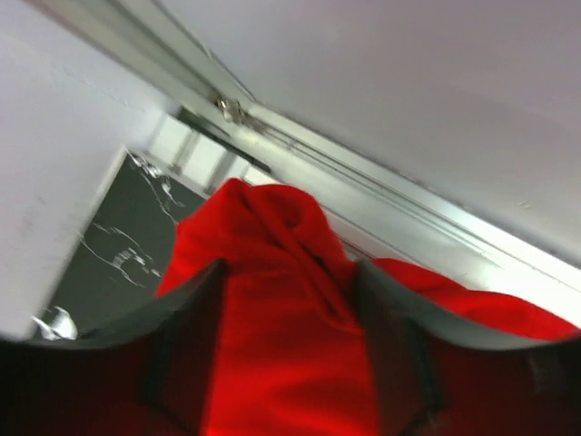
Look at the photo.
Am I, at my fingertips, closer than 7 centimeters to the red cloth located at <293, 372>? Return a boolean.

True

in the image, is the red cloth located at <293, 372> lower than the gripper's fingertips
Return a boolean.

True

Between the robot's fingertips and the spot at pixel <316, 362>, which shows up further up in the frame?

The robot's fingertips

